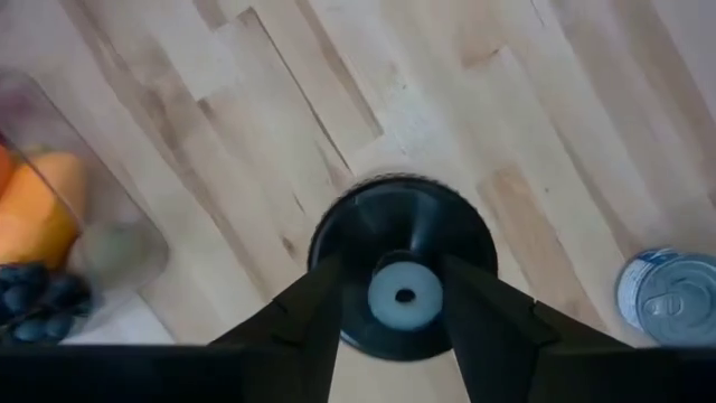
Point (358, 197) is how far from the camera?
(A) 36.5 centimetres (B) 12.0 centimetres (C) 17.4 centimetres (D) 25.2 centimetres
B
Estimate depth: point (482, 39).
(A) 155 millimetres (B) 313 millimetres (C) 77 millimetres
B
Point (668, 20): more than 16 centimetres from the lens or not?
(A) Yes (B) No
A
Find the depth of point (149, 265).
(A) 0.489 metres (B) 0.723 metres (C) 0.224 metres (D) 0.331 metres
D
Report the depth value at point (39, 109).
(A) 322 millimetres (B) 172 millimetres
A
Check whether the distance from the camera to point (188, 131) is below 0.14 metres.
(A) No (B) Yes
A
